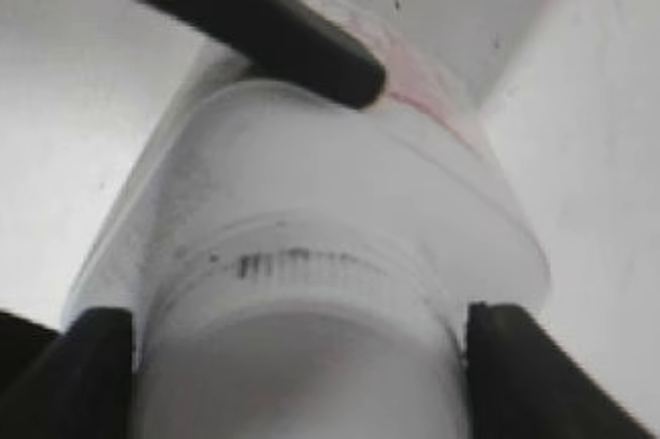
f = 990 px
- Quick sanity check: is the cap at column 299, row 435 closer than 3 cm to the end effector tips?
- Yes
